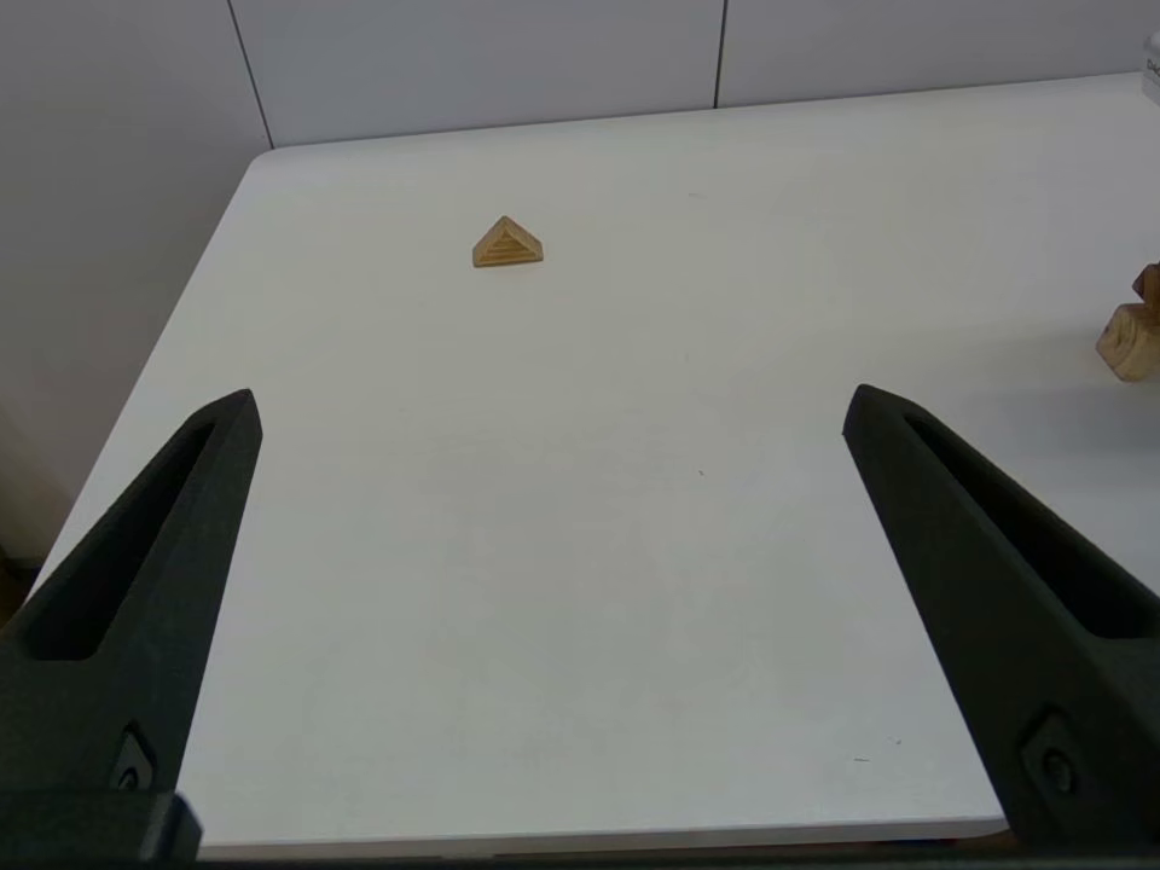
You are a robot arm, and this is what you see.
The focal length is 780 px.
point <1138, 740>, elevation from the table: 218 millimeters
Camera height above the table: 287 millimeters
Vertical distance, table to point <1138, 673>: 218 millimeters
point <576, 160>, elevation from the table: 0 millimeters
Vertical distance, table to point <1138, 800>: 215 millimeters
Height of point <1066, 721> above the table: 211 millimeters
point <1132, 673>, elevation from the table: 218 millimeters
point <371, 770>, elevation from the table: 0 millimeters
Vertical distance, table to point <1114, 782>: 213 millimeters
